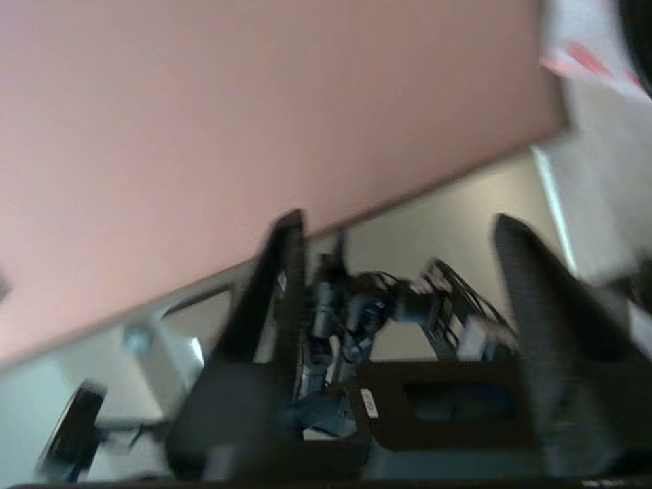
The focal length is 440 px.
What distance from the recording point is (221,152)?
87.8cm

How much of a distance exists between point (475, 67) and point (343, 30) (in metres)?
0.28

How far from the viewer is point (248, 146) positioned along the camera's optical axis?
0.88 meters

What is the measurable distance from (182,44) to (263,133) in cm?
20.7

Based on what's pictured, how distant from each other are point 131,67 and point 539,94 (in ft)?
2.66

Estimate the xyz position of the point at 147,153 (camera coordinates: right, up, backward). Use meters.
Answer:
(-0.333, 0.169, -0.843)

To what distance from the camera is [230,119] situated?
86.3 cm

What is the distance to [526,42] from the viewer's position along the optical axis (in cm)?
86.3

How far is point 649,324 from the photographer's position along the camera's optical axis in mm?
530

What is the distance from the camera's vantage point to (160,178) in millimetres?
858

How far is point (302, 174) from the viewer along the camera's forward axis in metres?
0.92

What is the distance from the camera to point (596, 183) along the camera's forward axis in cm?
90.4

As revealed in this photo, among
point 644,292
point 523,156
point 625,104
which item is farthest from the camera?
point 523,156

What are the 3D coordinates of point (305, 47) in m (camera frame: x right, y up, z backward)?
(-0.039, 0.376, -0.840)

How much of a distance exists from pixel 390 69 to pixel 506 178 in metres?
0.53

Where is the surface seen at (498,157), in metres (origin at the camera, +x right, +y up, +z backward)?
(0.384, 0.196, -0.946)

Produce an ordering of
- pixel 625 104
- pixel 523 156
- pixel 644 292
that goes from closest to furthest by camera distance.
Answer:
1. pixel 644 292
2. pixel 625 104
3. pixel 523 156

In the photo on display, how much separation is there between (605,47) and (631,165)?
0.24 m

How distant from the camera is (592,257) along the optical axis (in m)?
1.03

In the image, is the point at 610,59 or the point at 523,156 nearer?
the point at 610,59

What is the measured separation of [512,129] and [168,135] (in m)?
0.71

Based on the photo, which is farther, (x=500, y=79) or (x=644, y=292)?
(x=500, y=79)

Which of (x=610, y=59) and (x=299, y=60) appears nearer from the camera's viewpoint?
(x=610, y=59)
